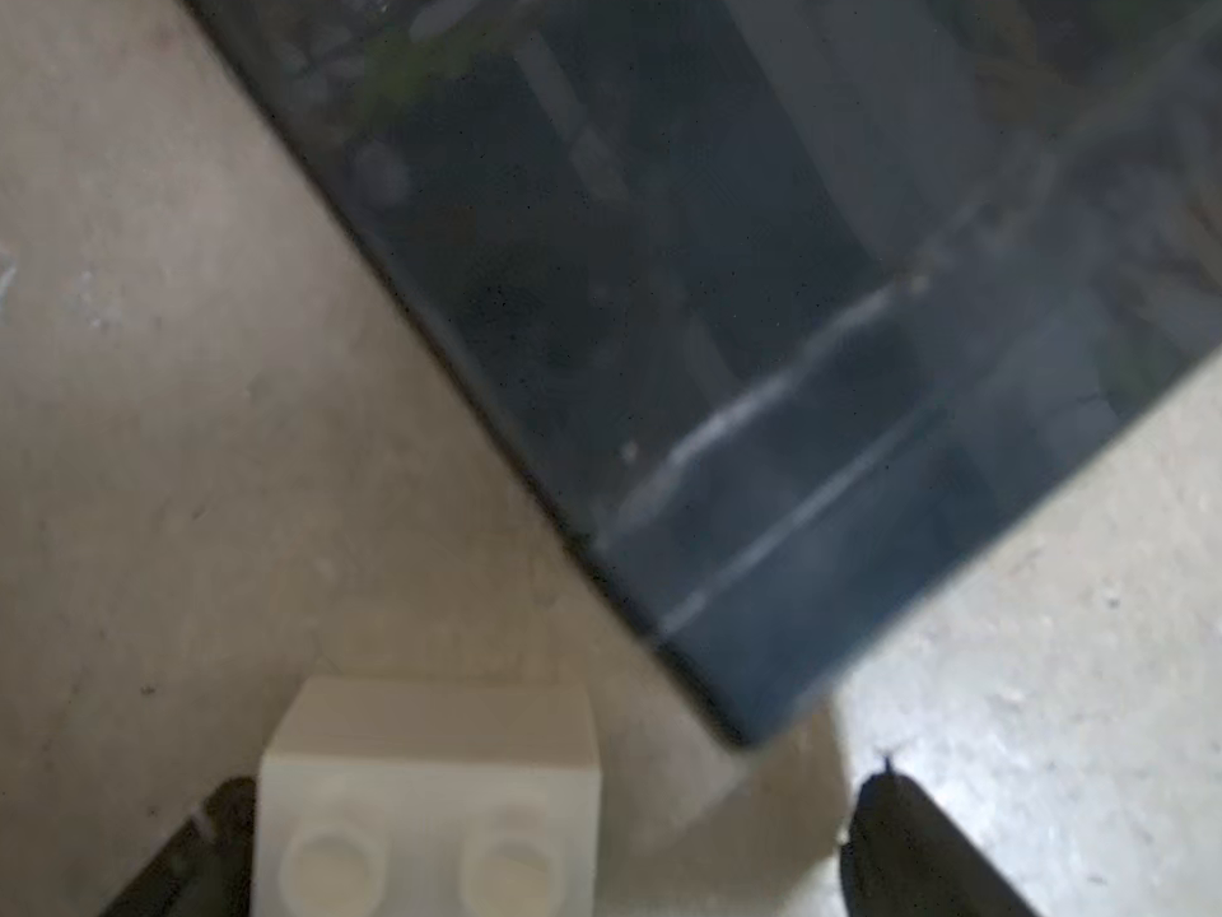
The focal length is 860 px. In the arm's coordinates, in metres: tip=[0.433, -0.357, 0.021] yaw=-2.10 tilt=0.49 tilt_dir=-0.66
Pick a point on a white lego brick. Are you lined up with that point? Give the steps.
White lego brick: pixel (423, 890)
Going straight down, the gripper lands at: (580, 829)
Error right in the picture: about -0.015 m
Error up in the picture: about 0.003 m
Picture right, in the arm's axes = (cos(yaw), sin(yaw)) = (cos(-2.10), sin(-2.10)) = (-0.505, -0.863)
Picture up, in the arm's axes = (-sin(yaw), cos(yaw)) = (0.863, -0.505)
Move = error right * picture right + error up * picture up = -0.015 * (-0.505, -0.863) + 0.003 * (0.863, -0.505) = (0.010, 0.011) m
Goal = tip + move = (0.433, -0.357) + (0.010, 0.011) = (0.443, -0.346) m
Length of the move = sqrt(0.010^2 + 0.011^2) = 0.015 m
Lined up (within 0.02 m)? 0.015 < 0.02, so yes
